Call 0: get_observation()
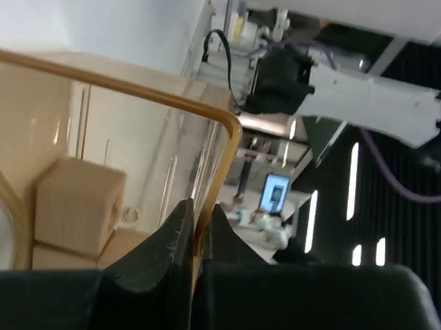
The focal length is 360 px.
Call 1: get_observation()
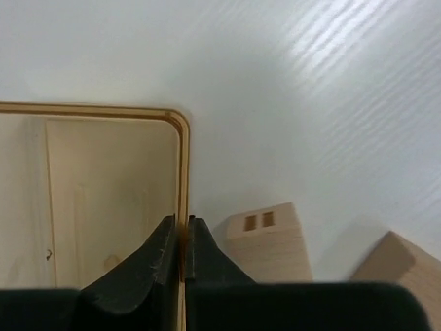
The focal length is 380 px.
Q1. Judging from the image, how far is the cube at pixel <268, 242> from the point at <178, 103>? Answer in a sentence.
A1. The distance from the cube at pixel <268, 242> to the point at <178, 103> is 6.9cm.

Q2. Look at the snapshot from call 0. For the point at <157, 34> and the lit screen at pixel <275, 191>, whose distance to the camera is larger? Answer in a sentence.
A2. In terms of distance to the camera, between the point at <157, 34> and the lit screen at pixel <275, 191> the larger belongs to the lit screen at pixel <275, 191>.

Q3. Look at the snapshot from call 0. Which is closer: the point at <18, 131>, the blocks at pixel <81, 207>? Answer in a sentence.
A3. Between the point at <18, 131> and the blocks at pixel <81, 207>, the one that comes first in depth is the point at <18, 131>.

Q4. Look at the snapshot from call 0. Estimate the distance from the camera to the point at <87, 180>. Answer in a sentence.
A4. The estimated depth of the point at <87, 180> from the camera is 16.0cm.

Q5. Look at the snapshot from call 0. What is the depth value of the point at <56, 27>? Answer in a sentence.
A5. In camera coordinates, the point at <56, 27> has a depth of 13.2cm.

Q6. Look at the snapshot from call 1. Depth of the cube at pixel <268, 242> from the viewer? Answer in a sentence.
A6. The distance from the camera to the cube at pixel <268, 242> is 15.1cm.

